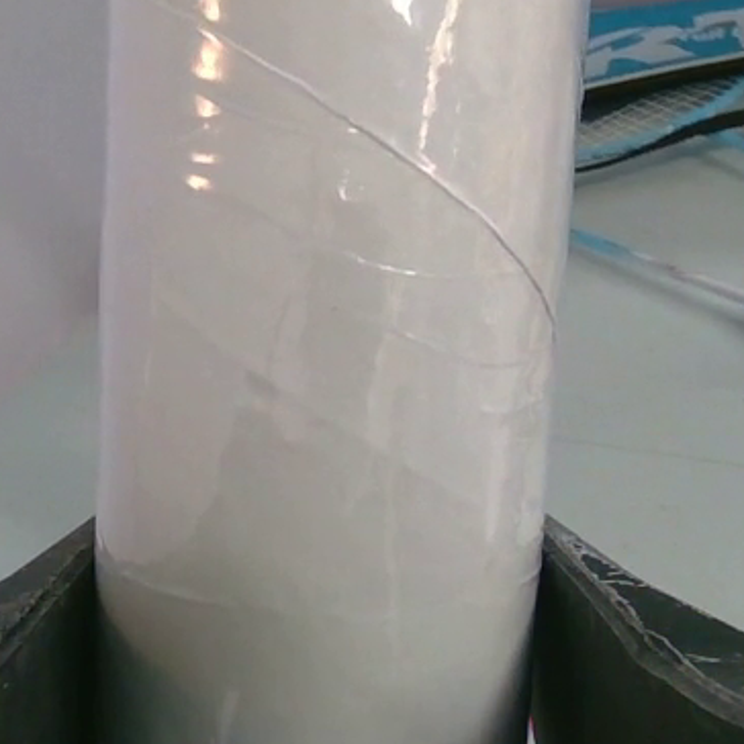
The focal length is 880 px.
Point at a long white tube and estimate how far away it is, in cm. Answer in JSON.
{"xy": [348, 76], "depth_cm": 8.8}
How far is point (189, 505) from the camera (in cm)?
9.8
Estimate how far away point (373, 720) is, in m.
0.100
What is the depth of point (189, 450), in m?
0.097
